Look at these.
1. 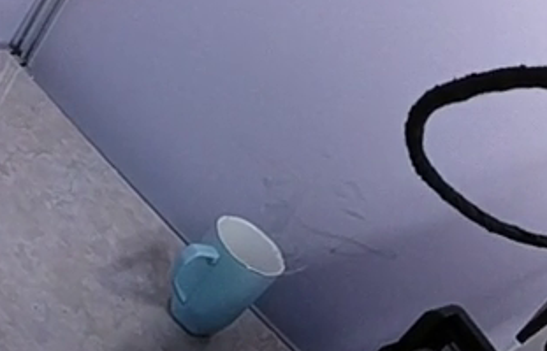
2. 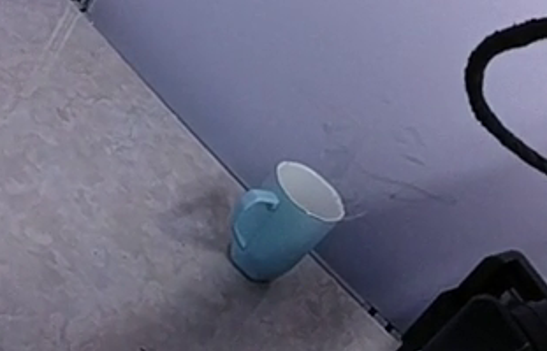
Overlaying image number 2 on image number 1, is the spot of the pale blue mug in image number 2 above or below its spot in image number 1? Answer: above
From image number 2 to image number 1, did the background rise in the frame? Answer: no
